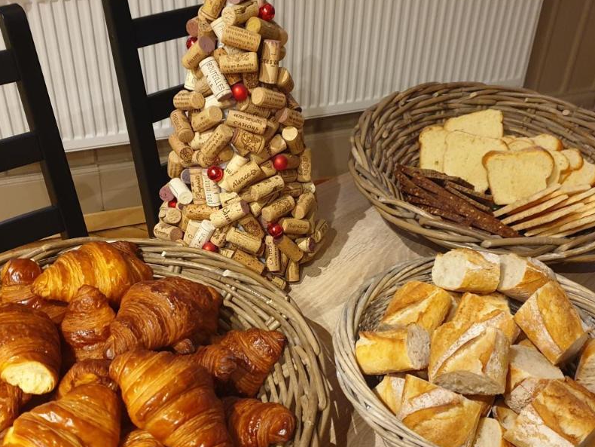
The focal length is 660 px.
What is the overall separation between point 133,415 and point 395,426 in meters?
0.30

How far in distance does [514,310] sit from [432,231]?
0.19 m

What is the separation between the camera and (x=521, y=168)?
4.39 ft

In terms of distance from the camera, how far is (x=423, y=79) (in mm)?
2661

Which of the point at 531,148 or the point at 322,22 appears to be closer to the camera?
the point at 531,148

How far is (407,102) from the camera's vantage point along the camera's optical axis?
150 centimetres

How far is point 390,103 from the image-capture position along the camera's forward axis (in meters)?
1.46

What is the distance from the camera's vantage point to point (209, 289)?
0.93m

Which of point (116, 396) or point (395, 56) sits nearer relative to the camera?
point (116, 396)

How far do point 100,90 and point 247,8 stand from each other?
4.35ft

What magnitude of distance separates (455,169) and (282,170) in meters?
0.45

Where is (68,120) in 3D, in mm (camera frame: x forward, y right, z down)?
(2247, -785, -353)

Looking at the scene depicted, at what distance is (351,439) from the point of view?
0.90 m

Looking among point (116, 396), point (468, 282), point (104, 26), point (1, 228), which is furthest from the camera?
point (104, 26)

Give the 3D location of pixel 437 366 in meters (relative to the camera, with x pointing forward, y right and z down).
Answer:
(0.83, 0.18, 0.18)

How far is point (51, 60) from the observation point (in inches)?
83.8

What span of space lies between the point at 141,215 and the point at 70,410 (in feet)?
6.28

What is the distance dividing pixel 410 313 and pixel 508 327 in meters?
0.13

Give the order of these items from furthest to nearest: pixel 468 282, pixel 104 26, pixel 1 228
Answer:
pixel 104 26, pixel 1 228, pixel 468 282

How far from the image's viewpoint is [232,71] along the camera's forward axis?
41.2 inches

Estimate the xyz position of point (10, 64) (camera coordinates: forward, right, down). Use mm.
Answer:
(1154, -503, -279)

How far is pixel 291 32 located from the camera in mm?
2337

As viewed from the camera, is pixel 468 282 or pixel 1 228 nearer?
pixel 468 282
